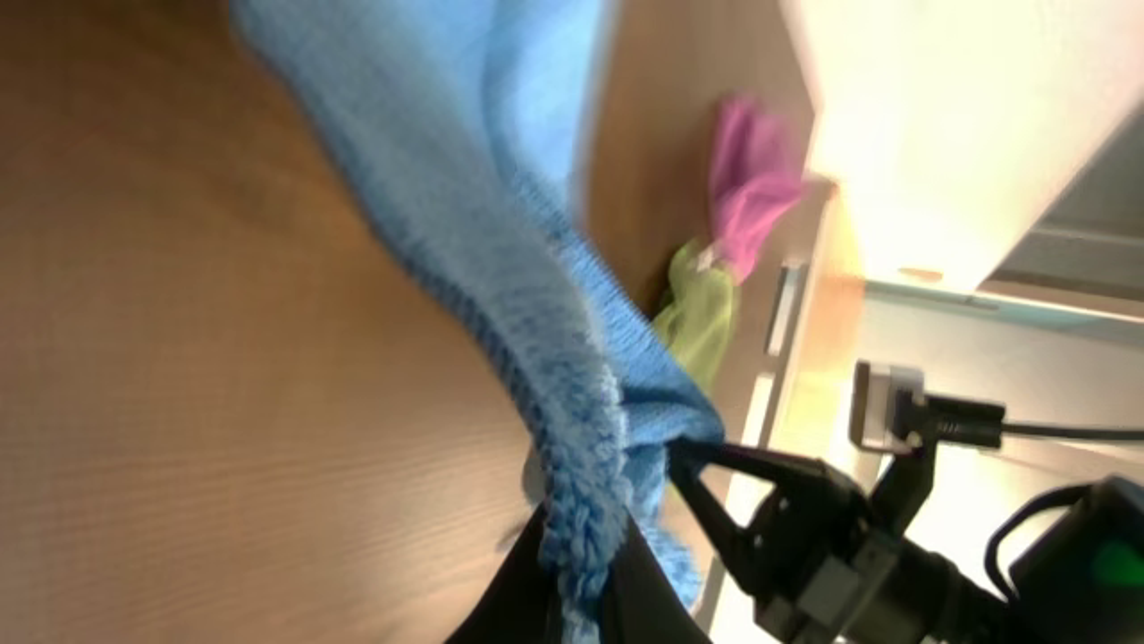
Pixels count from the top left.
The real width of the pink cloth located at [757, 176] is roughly 0.086 m.
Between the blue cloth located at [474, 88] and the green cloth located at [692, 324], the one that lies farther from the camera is the green cloth.
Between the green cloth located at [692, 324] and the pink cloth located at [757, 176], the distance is 0.153 m.
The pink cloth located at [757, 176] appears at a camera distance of 0.534 m.
